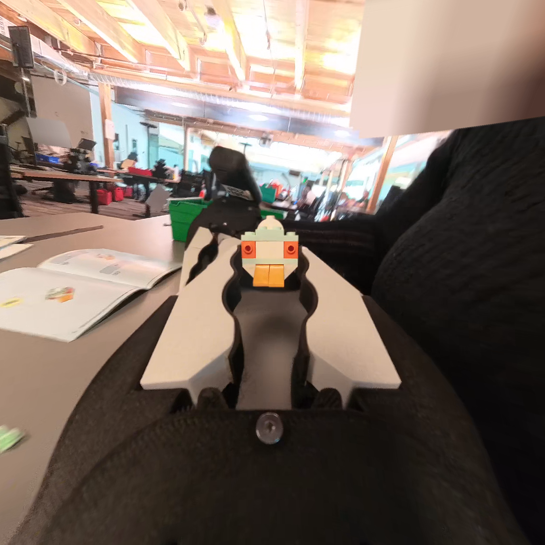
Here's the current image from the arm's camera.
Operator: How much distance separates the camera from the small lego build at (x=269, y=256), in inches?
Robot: 5 inches
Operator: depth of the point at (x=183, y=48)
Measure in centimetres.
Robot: 457 centimetres
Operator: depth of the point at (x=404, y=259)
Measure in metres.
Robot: 0.22 metres
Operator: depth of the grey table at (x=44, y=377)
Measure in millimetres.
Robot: 178 millimetres
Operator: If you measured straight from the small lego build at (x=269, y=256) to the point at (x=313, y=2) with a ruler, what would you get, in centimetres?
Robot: 474 centimetres
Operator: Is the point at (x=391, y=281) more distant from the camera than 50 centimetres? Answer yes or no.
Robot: no
